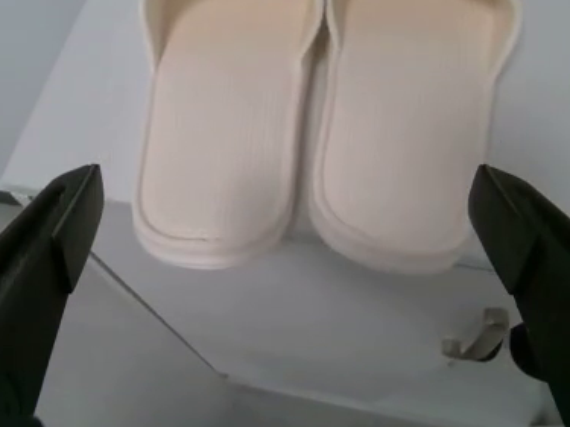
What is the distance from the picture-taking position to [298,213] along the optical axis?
0.261 meters

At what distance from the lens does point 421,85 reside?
0.274 m

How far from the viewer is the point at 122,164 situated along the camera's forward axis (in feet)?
0.902

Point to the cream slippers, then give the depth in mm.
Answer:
(329,101), 269 mm

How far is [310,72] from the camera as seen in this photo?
28.1 centimetres

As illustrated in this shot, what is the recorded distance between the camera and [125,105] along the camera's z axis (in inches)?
11.49

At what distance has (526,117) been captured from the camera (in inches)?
11.55

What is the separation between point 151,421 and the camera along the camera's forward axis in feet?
3.306

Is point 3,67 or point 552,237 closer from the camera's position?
point 552,237

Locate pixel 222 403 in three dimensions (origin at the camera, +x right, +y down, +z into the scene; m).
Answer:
(-0.131, 0.395, 1.027)

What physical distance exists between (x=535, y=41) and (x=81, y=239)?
12.29 inches

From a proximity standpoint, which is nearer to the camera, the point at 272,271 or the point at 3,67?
the point at 272,271

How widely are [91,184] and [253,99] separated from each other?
0.158m

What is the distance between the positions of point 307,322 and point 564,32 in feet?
0.986

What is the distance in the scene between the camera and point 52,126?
0.285 m

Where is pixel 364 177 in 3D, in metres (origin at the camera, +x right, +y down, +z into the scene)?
(0.040, -0.019, 0.253)

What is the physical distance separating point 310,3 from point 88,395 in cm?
99.9

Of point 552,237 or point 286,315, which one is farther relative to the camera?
point 286,315
